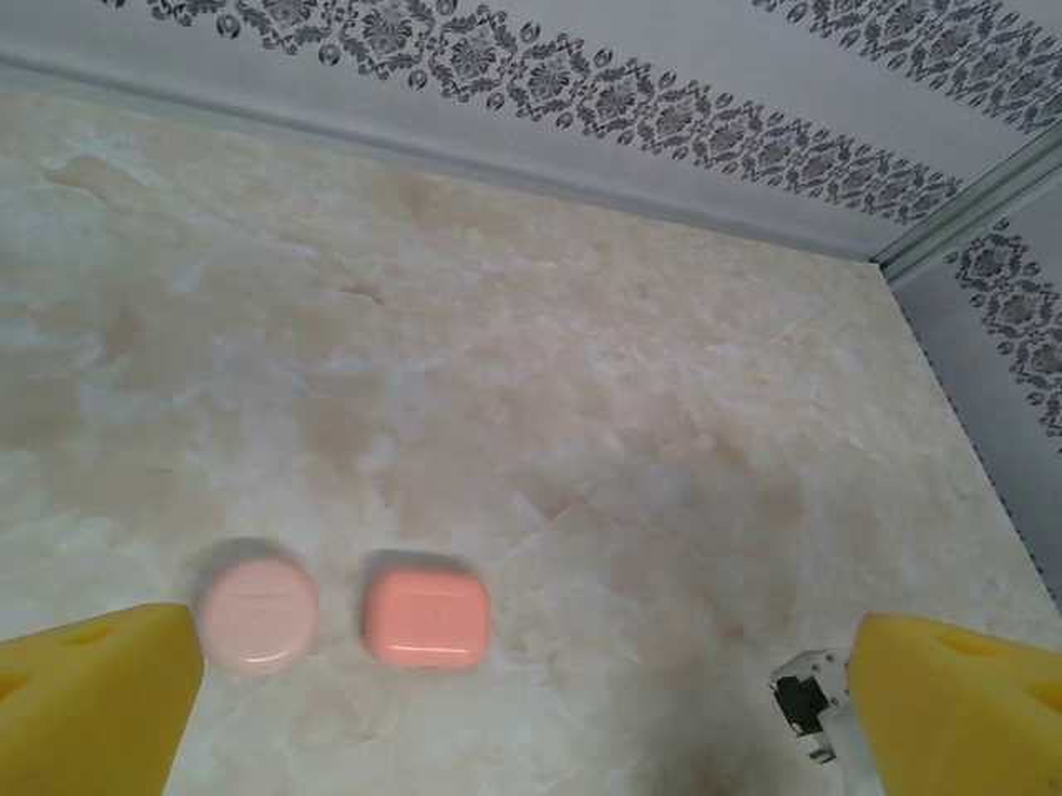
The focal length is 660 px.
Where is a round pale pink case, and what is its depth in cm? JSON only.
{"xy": [258, 612], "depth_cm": 27.1}
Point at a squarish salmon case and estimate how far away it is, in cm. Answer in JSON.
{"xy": [427, 619], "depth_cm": 30.0}
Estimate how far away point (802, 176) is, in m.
0.619
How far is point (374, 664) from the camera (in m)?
0.300
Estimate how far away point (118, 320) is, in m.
0.320
